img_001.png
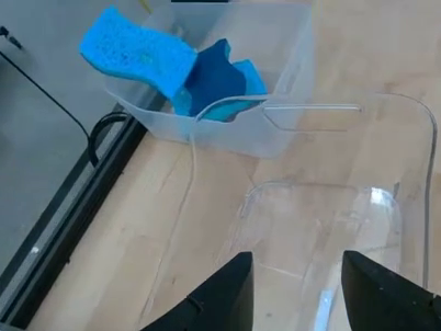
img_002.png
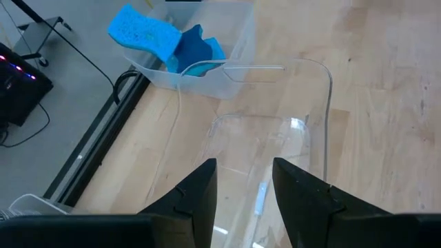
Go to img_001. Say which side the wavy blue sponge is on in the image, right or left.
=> Left.
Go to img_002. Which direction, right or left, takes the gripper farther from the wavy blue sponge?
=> Right.
